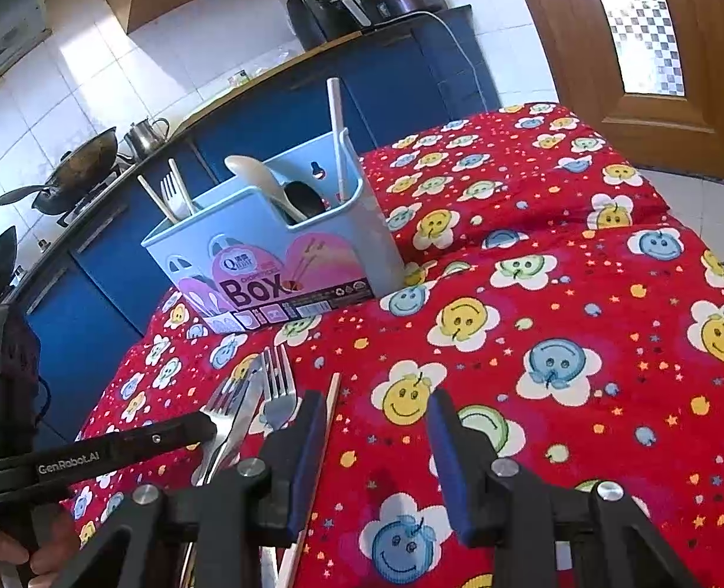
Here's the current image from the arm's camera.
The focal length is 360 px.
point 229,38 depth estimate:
110 centimeters.
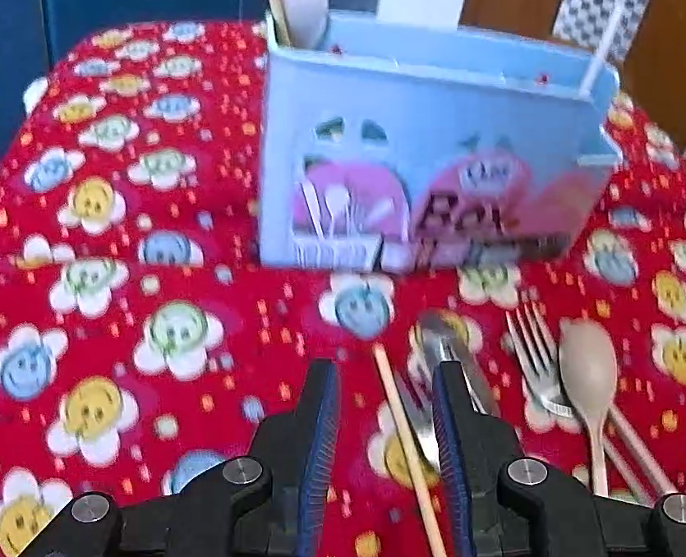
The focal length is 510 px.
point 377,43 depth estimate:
23 centimeters.
